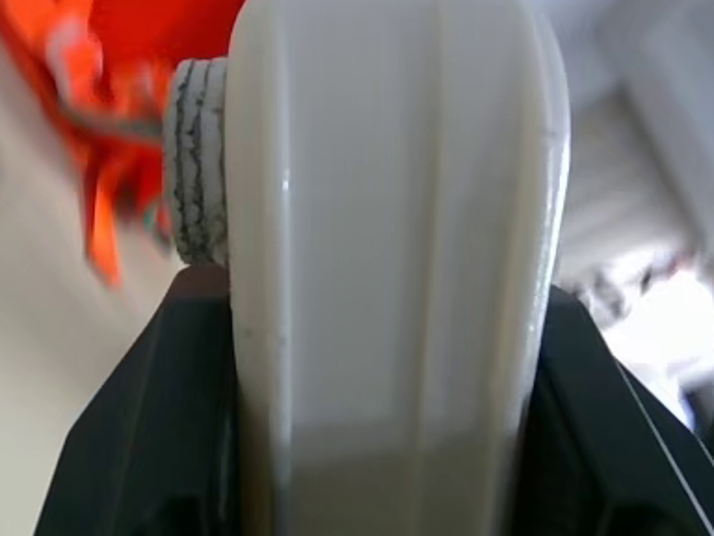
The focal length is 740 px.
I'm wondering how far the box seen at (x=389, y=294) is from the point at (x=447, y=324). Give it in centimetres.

0.6 centimeters.

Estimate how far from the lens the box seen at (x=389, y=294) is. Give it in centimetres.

6.1 centimeters.

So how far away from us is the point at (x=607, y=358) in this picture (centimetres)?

6.9 centimeters.

